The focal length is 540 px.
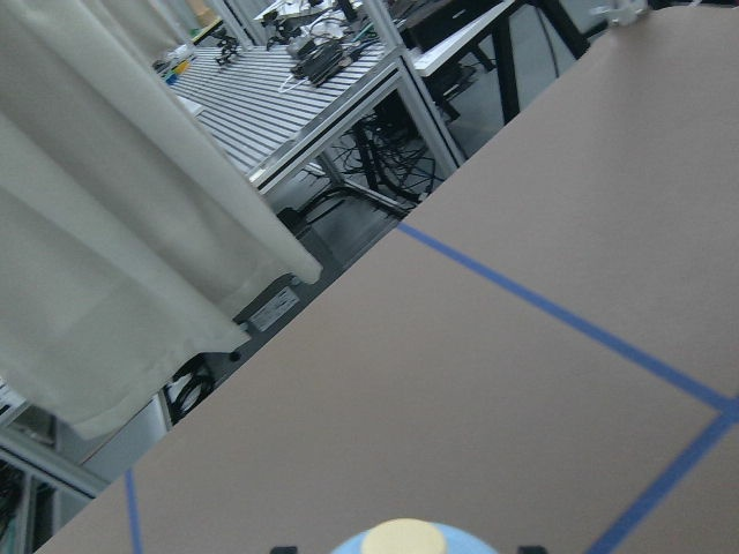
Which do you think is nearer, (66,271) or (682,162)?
(682,162)

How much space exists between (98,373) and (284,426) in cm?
77.1

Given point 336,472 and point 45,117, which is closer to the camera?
point 336,472

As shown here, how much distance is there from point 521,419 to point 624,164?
0.270 m

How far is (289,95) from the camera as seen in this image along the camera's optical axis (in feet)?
4.484

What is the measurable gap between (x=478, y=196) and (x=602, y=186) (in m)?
0.132

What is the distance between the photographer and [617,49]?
637 mm

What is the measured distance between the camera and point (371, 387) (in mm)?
480

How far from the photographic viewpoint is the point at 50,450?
114.9 centimetres

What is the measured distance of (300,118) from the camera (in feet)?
3.889

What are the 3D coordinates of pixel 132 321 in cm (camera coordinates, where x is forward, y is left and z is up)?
(111.1, 49.2, -8.8)

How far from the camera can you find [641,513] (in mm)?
301

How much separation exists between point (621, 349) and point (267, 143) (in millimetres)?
978

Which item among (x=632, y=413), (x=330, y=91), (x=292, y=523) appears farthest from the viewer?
(x=330, y=91)

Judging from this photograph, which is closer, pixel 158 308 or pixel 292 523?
pixel 292 523

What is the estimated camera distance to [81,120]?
0.957m

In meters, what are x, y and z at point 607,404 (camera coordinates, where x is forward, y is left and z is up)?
(0.354, -0.157, -0.083)

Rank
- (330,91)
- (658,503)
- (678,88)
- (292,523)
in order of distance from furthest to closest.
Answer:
(330,91)
(678,88)
(292,523)
(658,503)

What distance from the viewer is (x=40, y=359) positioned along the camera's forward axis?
104.7cm

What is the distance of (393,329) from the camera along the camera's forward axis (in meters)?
0.516

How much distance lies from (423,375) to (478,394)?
58 millimetres

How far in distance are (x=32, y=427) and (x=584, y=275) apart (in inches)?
49.34

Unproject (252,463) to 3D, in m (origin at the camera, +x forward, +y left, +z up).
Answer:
(0.495, 0.108, -0.170)
